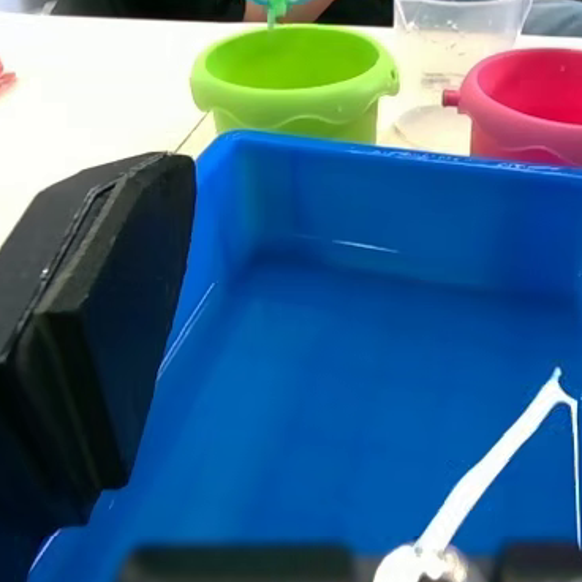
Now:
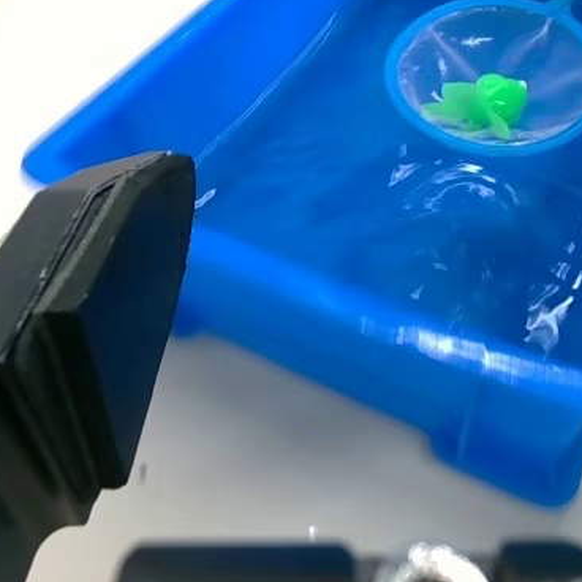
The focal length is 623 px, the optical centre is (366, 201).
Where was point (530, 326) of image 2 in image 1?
out of view
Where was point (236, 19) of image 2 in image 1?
hidden
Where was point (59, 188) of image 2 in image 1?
on the gripper
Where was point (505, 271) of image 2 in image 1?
out of view
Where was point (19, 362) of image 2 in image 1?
on the gripper
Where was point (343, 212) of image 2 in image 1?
out of view
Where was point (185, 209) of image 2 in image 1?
on the gripper
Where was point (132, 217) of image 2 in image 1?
on the gripper
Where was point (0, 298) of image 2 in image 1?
on the gripper
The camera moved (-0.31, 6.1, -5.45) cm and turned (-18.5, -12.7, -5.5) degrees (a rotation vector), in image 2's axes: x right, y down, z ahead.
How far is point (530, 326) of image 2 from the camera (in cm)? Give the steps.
In image 1: out of view, so can't triangulate
Estimated depth ≈ 22.9 cm
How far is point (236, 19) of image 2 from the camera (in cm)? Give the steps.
In image 1: hidden, so can't triangulate
Estimated depth ≈ 26.8 cm
